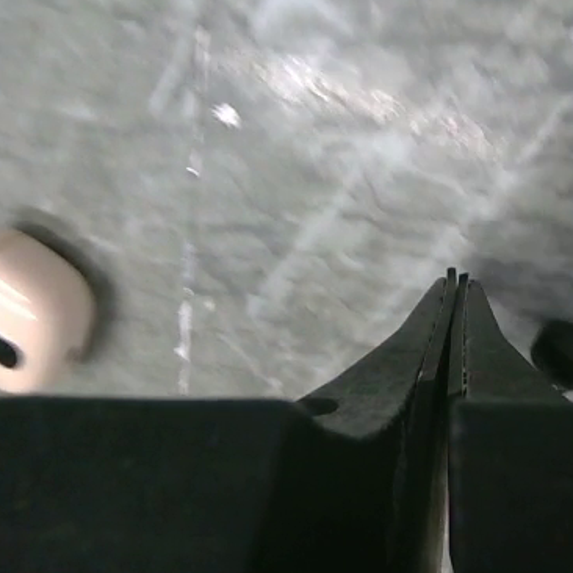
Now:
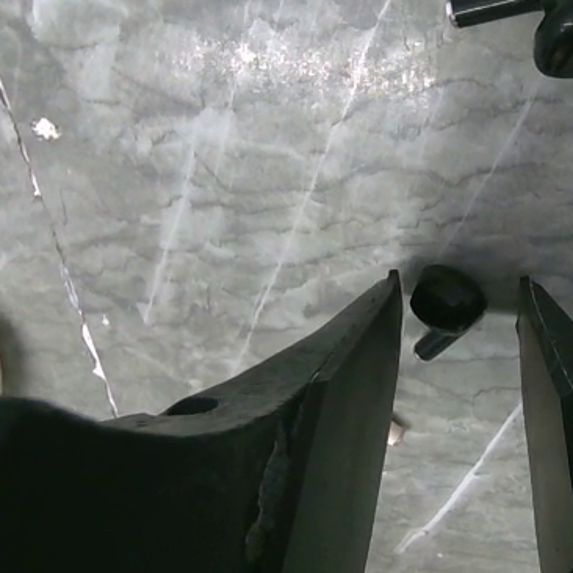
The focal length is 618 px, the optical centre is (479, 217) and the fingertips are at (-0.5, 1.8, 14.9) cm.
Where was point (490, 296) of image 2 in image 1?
out of view
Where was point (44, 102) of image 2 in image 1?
[235, 91]
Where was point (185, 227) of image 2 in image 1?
[325, 233]
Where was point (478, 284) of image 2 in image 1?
out of view
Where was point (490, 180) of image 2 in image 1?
out of view
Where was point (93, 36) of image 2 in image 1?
[307, 45]
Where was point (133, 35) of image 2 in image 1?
[345, 51]
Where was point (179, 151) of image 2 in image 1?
[347, 161]
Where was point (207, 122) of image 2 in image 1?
[384, 142]
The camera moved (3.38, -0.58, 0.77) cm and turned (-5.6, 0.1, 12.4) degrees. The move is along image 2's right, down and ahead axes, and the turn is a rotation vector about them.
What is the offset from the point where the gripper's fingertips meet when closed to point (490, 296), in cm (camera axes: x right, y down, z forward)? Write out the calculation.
Match in image 1: out of view, so can't triangulate
Estimated depth ≈ 15.2 cm
Right of the camera = (x - centre x) × depth / focal length = (490 - 479) × 15.2 / 618 = 0.3 cm
Down from the camera = (y - centre y) × depth / focal length = (296 - 217) × 15.2 / 618 = 1.9 cm
Offset = (right, down, depth) - fingertips = (0.3, 1.9, 15.2) - (-0.5, 1.8, 14.9) = (0.8, 0.1, 0.3) cm
Between the fingers? yes
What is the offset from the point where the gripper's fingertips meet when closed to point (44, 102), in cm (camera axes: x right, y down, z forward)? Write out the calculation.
Match in image 1: (235, 91)
Lens distortion: small
Without the rotation = (235, 91) rotated by (5.6, -0.1, -12.4) degrees = (200, 84)
Disparity in x = 200 - 44 = 156 px
Pixels from centre = 200 - 479 = -279 px
Depth = (focal length × move right - pixels from centre × move ahead) / disparity = (618 × 3.38 - (-279) × 0.77) / 156 = (2088.84 - (-214.83)) / 156 = 2303.67 / 156 = 14.8 cm
Right of the camera ≈ -10.6 cm
Down from the camera ≈ -2.8 cm
Offset = (right, down, depth) - fingertips = (-10.6, -2.8, 14.8) - (-0.5, 1.8, 14.9) = (-10.1, -4.6, -0.1) cm
Between the fingers? no
